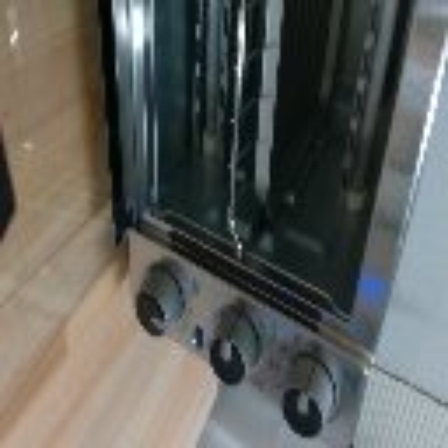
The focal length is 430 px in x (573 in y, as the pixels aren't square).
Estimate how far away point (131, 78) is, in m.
0.300
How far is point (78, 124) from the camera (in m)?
0.294
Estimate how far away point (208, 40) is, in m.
0.374
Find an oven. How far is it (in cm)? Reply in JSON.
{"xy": [260, 211], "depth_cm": 35.3}
